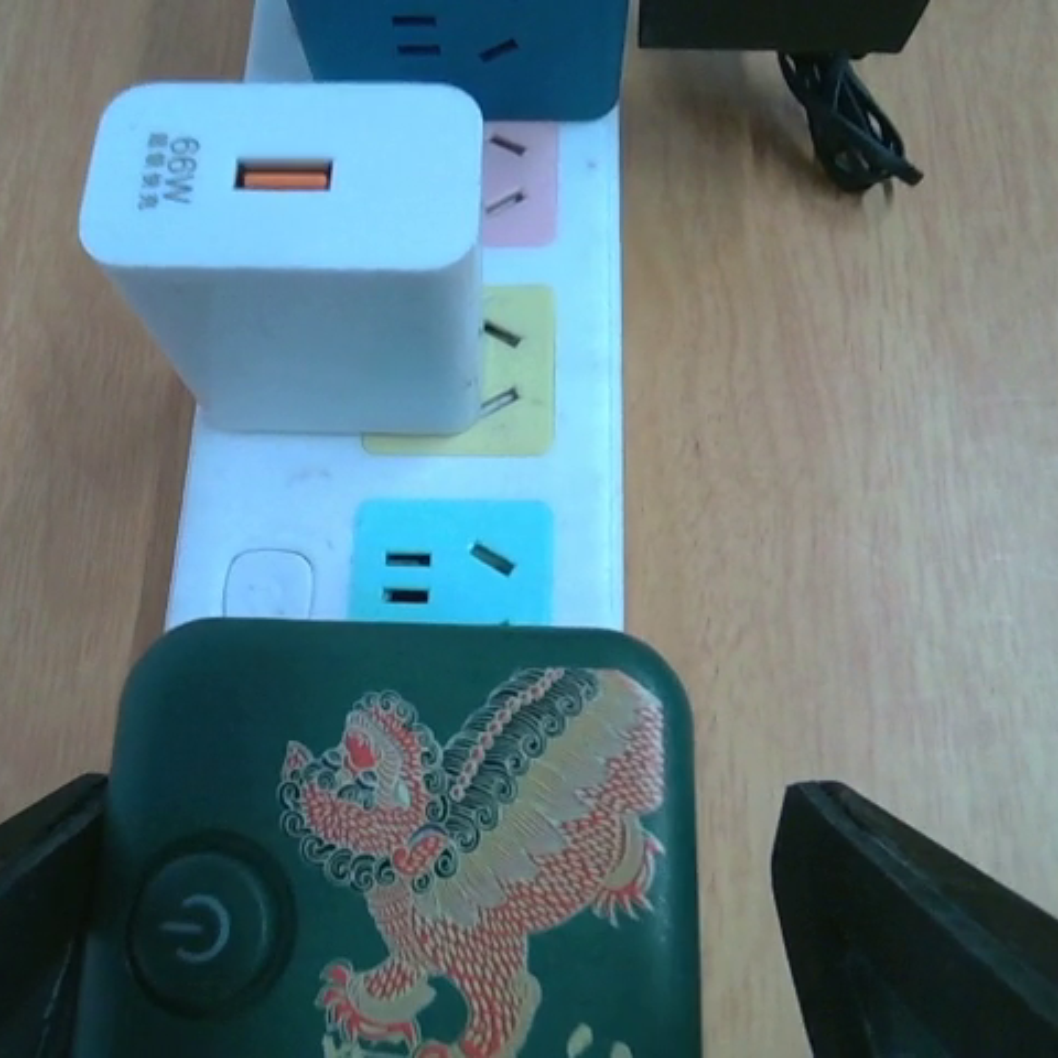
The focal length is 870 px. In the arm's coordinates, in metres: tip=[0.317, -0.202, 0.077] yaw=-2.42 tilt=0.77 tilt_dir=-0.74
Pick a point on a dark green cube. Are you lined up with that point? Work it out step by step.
Dark green cube: at (397, 849)
Going straight down, the gripper lands at: (463, 828)
Error right in the image ~ -0.003 m
Error up in the image ~ -0.001 m
Image right, in the arm's axes = (cos(yaw), sin(yaw)) = (cos(-2.42), sin(-2.42)) = (-0.751, -0.661)
Image up, in the arm's axes = (-sin(yaw), cos(yaw)) = (0.661, -0.751)
Move = error right * image right + error up * image up = -0.003 * (-0.751, -0.661) + (-0.001) * (0.661, -0.751) = (0.002, 0.003) m
New position = tip + move = (0.317, -0.202) + (0.002, 0.003) = (0.319, -0.199) m
Length of the move = sqrt(0.002**2 + 0.003**2) = 0.004 m
Lined up (within 0.02 m)? 0.004 < 0.02, so yes
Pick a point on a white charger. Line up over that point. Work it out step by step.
White charger: at (289, 243)
Going straight down, the gripper lands at: (463, 828)
Error right in the image ~ -0.021 m
Error up in the image ~ 0.067 m
Image right, in the arm's axes = (cos(yaw), sin(yaw)) = (cos(-2.42), sin(-2.42)) = (-0.751, -0.661)
Image up, in the arm's axes = (-sin(yaw), cos(yaw)) = (0.661, -0.751)
Move = error right * image right + error up * image up = -0.021 * (-0.751, -0.661) + 0.067 * (0.661, -0.751) = (0.060, -0.036) m
New position = tip + move = (0.317, -0.202) + (0.060, -0.036) = (0.377, -0.238) m
Length of the move = sqrt(0.060**2 + (-0.036)**2) = 0.070 m
Lined up before the move (within 0.02 m)? 0.070 >= 0.02, so no
